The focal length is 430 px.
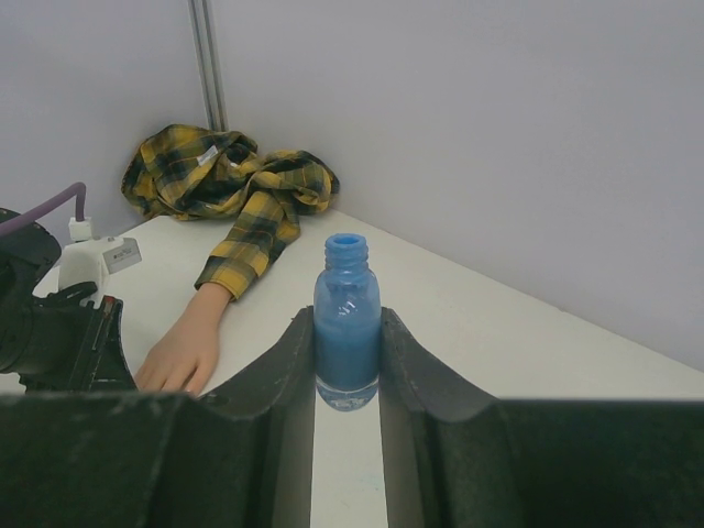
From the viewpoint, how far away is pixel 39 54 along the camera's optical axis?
0.620 metres

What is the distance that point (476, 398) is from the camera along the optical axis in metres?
0.077

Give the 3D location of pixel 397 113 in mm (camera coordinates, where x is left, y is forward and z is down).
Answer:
(-68, 658, -239)

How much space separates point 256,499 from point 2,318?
13.23 inches

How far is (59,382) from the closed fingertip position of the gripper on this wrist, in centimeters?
33.2

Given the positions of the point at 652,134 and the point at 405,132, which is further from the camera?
the point at 405,132

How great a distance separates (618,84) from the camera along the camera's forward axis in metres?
0.472

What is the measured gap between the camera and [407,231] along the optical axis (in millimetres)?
769

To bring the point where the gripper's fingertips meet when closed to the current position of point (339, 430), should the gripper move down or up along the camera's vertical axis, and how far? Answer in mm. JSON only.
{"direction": "down", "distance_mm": 168}

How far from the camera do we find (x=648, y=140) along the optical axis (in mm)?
482

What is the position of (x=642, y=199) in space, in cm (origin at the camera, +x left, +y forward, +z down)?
(-35.1, 51.5, -8.4)

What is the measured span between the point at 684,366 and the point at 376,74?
60.2 centimetres

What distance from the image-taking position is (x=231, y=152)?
2.720 feet

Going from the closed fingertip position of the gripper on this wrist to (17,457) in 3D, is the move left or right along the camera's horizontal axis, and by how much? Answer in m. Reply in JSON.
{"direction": "left", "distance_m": 0.023}

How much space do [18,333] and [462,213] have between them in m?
0.576

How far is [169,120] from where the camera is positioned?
835mm

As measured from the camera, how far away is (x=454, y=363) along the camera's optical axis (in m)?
0.572

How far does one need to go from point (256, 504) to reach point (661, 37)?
0.562m

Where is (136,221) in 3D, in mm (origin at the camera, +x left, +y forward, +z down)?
(437, 863, -96)

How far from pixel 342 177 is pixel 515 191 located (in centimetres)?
31.9

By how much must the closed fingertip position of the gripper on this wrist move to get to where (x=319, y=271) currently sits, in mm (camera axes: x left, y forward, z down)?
(54, 558, -14)

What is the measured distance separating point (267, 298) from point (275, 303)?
0.60 inches

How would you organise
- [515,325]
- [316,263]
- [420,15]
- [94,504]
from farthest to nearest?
[316,263]
[515,325]
[420,15]
[94,504]

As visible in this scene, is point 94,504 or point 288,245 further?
point 288,245

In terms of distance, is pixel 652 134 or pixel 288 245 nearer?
pixel 652 134

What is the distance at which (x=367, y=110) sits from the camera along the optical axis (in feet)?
2.259

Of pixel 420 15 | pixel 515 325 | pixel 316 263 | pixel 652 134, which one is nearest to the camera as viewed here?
pixel 652 134
